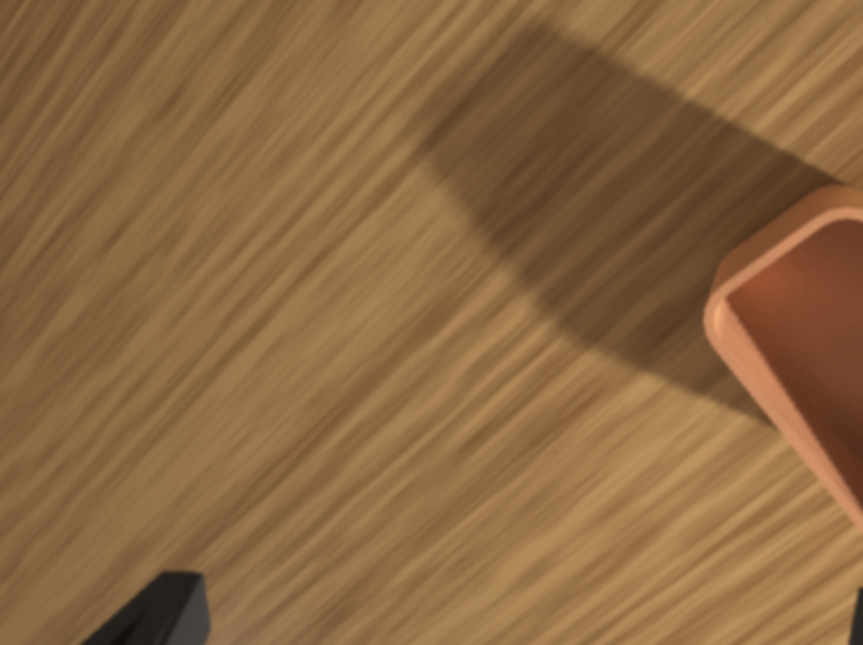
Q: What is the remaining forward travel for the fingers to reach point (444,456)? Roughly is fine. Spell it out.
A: Twenty-one centimetres.
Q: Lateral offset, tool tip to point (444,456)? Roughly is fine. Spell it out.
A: Four centimetres left.
